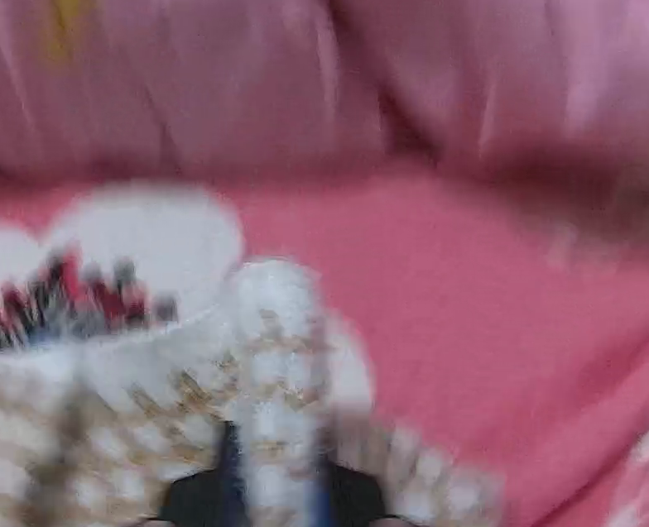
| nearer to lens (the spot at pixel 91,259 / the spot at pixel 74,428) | spot at pixel 74,428 |
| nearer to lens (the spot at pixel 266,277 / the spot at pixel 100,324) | spot at pixel 266,277 |
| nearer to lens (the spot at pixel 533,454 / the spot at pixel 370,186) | spot at pixel 533,454 |
